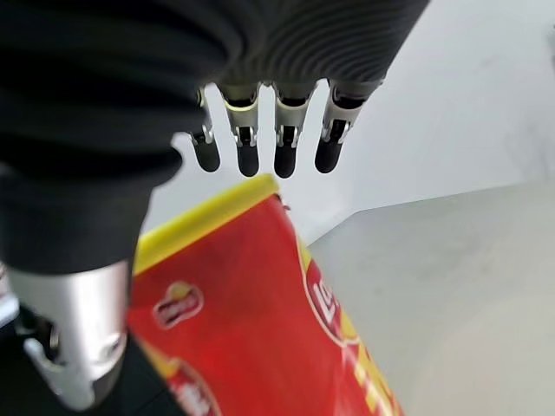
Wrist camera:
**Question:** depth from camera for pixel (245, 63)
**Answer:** approx. 73 millimetres

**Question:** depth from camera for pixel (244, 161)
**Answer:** approx. 183 millimetres

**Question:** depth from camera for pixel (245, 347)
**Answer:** approx. 107 millimetres

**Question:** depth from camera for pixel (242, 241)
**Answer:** approx. 116 millimetres

